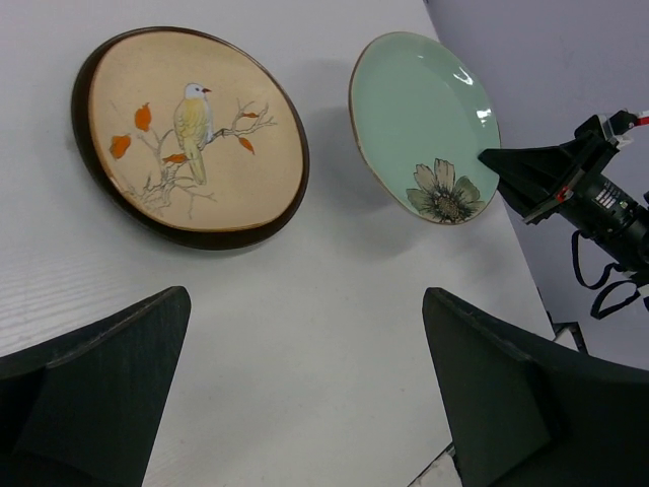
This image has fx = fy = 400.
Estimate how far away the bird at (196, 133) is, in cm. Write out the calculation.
True span ≈ 3.5 cm
Endpoints: (176, 135), (212, 132)
Span in pixels = sqrt((212 - 176)^2 + (135 - 132)^2) = 36 px
Distance = focal length * true span / span in pixels = 400 * 3.5 / 36 = 38.9 cm
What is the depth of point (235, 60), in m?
0.402
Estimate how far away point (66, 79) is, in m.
0.339
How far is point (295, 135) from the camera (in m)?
0.422
